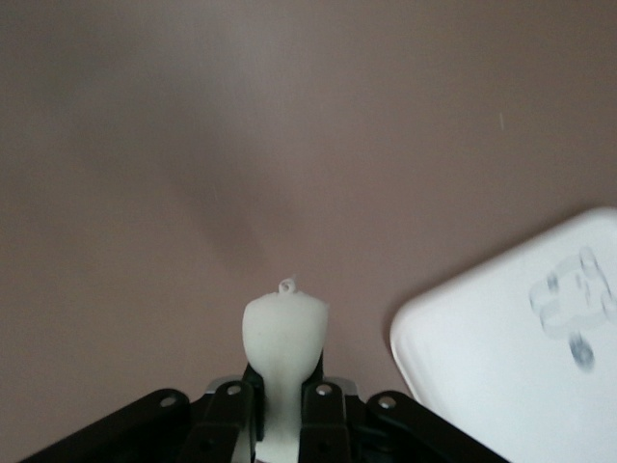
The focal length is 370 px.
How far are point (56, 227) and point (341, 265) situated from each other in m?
0.24

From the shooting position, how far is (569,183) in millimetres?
301

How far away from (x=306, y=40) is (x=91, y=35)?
0.590ft

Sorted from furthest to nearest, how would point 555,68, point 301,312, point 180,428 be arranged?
point 555,68 > point 301,312 > point 180,428

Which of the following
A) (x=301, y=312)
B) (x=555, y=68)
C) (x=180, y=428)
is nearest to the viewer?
(x=180, y=428)

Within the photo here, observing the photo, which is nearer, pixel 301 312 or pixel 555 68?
pixel 301 312

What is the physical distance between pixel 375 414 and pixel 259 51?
11.40 inches

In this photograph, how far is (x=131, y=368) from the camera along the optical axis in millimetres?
319

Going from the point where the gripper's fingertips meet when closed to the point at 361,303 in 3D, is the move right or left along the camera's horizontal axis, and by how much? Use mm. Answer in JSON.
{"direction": "right", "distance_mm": 51}

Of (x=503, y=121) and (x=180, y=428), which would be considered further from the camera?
(x=503, y=121)

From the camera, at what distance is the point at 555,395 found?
11.92 inches

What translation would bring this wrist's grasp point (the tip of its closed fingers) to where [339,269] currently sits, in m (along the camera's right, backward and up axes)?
(0.034, -0.146, 0.034)

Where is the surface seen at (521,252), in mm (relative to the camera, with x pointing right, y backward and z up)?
(171, -303, -14)

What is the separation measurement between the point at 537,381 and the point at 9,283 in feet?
1.49

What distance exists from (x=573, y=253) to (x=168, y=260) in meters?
0.33

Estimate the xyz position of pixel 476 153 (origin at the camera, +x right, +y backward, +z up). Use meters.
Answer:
(0.134, -0.303, 0.067)

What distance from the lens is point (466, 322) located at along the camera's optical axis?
30.3cm

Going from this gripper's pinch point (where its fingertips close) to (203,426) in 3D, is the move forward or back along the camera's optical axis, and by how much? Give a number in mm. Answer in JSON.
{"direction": "back", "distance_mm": 70}

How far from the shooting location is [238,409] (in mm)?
109

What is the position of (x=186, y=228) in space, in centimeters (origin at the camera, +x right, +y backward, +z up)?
(-10.5, -31.3, 0.6)

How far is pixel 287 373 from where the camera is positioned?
131 millimetres

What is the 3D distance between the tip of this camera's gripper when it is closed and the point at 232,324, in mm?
161

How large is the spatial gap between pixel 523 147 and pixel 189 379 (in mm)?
339

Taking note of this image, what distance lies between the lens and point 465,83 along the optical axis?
30.1cm

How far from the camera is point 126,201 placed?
314 mm

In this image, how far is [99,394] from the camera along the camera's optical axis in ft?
1.05
